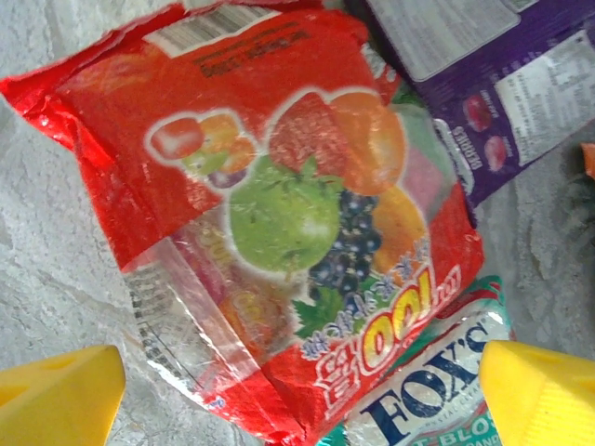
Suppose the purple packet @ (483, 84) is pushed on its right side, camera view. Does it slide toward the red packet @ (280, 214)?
Yes.
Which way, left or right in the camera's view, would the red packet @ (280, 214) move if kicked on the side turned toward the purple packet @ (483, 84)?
Left.
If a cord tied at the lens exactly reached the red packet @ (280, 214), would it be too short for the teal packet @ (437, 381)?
Yes.
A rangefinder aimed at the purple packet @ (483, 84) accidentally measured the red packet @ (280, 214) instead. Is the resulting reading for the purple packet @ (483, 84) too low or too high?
Too low.
